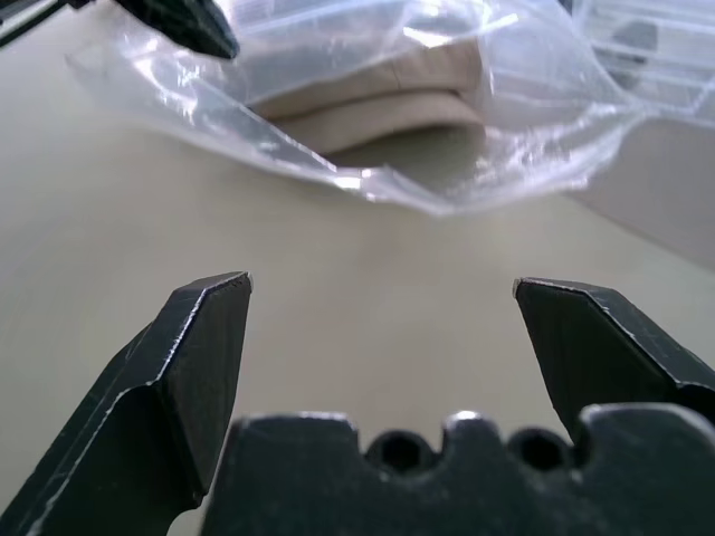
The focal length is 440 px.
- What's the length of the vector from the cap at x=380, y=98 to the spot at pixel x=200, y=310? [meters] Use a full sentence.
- Measured in 3D, the distance from the cap at x=380, y=98 to the spot at pixel x=200, y=310 is 0.217 m.
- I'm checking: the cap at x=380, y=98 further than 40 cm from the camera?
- No.
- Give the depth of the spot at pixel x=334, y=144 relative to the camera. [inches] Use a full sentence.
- Looking through the camera, the spot at pixel x=334, y=144 is about 10.1 in away.
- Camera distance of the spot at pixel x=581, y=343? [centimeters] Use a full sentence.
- The z-distance from the camera to the spot at pixel x=581, y=343 is 7.6 cm.
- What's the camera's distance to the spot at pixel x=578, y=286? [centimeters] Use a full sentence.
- Along the camera's viewing axis, the spot at pixel x=578, y=286 is 8.0 cm out.
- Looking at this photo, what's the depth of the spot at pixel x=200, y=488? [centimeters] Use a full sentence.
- From the lens, the spot at pixel x=200, y=488 is about 6.5 cm away.
